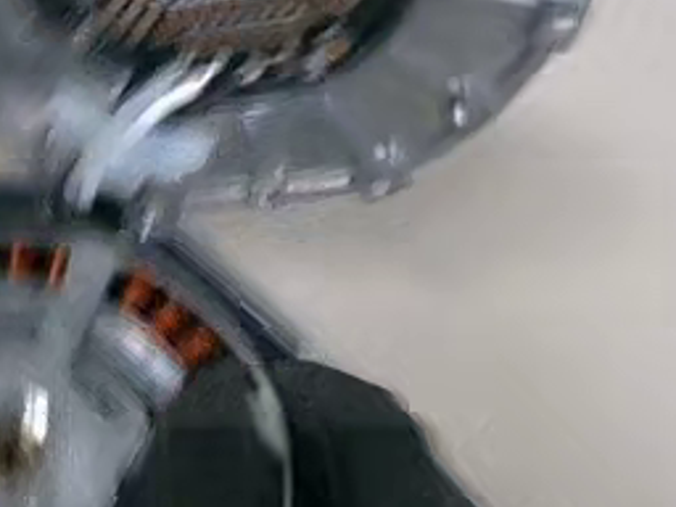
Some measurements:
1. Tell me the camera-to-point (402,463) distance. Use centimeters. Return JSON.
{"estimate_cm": 7.6}
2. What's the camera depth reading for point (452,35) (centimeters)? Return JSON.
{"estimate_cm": 14.4}
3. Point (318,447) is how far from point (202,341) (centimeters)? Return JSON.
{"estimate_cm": 6.3}
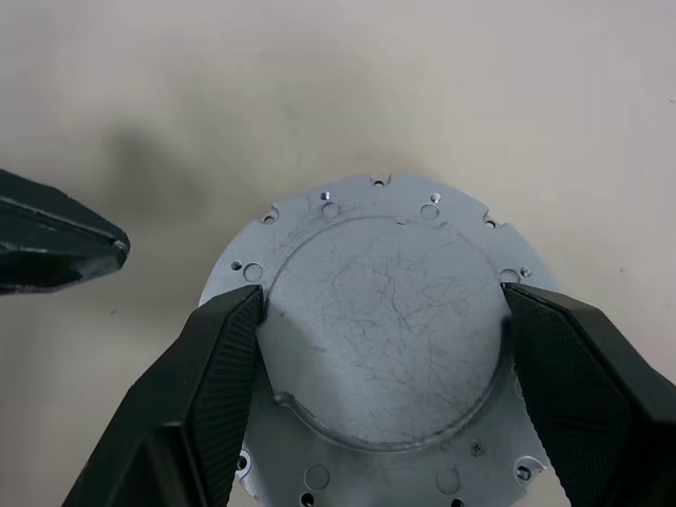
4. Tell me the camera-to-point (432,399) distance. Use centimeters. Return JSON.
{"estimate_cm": 8.5}
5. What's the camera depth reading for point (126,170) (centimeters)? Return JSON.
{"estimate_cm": 15.7}
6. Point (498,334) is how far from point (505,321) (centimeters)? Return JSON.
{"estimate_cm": 0.4}
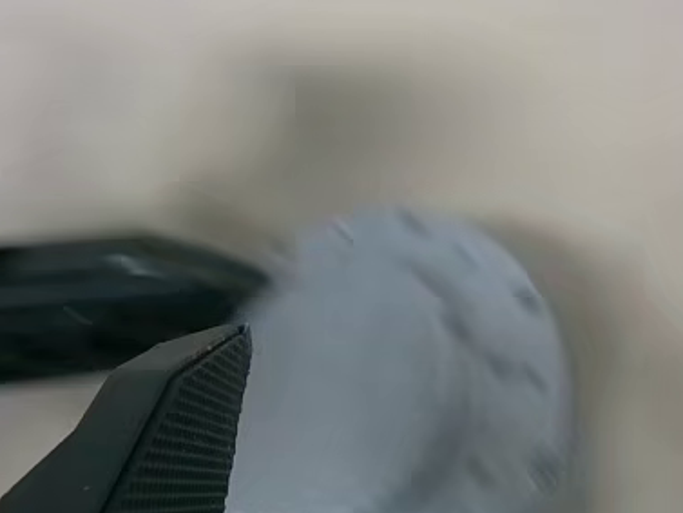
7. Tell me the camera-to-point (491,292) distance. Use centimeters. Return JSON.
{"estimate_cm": 15.4}
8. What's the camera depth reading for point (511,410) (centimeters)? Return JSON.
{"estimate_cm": 14.1}
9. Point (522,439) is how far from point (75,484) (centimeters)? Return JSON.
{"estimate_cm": 9.6}
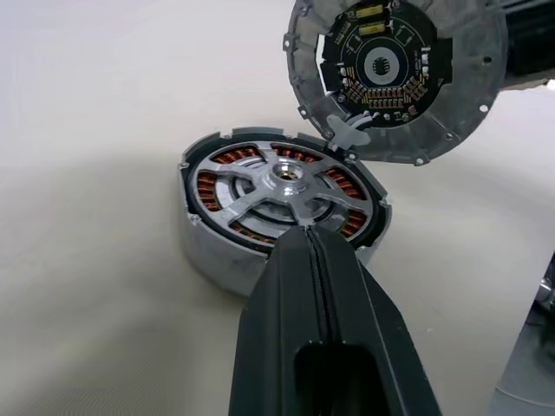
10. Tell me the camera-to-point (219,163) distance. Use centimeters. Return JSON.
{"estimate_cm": 15.4}
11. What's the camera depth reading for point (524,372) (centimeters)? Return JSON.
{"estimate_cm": 14.4}
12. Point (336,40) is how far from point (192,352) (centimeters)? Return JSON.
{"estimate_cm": 13.2}
